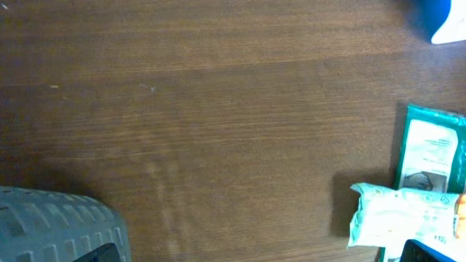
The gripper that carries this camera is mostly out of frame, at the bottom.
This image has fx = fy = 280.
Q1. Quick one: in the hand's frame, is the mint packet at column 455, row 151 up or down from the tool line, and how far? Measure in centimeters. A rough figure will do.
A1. Down 8 centimeters.

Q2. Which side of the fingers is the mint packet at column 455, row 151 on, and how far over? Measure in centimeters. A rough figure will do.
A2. Right 24 centimeters.

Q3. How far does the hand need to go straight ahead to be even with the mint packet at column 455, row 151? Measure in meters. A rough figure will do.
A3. 0.25 meters.

